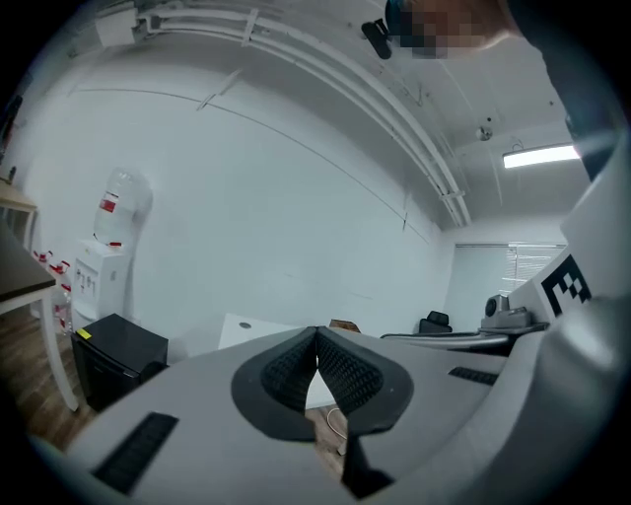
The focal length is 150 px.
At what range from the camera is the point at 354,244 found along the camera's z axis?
1.377 m

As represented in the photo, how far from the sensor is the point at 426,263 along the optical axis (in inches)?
80.52

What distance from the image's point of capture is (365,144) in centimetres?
147.9

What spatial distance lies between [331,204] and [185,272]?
1.234 meters

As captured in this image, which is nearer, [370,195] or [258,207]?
[258,207]

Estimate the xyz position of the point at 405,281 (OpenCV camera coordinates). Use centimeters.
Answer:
(118.7, 37.5, 177.3)

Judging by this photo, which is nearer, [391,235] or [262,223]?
[262,223]

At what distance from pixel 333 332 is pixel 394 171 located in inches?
88.35

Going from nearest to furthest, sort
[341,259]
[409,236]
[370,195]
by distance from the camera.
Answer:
[341,259]
[370,195]
[409,236]

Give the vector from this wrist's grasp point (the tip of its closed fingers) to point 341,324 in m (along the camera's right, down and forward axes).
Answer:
(0.169, 0.437, 0.840)

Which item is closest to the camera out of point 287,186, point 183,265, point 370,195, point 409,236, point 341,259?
point 183,265

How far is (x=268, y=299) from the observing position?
1.039 m

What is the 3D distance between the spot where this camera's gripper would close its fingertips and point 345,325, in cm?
98.1

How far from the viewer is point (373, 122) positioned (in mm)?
1577

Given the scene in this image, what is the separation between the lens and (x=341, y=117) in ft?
4.393

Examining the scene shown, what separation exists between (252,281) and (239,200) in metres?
0.577

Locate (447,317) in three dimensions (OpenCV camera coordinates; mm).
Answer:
(1956, 953, 1689)

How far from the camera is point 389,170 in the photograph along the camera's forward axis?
1.660 m

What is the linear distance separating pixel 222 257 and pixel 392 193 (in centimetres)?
192.1

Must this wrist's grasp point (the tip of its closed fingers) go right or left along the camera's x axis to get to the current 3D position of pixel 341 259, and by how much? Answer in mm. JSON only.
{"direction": "right", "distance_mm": 224}

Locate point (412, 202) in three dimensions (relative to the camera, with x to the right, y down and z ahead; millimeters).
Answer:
(1401, -732, 1872)

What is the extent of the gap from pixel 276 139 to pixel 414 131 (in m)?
1.404

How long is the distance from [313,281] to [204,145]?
1353mm

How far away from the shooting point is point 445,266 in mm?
2122

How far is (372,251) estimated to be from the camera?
4.862ft

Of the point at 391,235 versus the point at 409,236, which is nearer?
the point at 391,235

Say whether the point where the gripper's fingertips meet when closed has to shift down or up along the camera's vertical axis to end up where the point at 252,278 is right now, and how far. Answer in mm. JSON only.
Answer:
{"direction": "down", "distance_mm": 126}
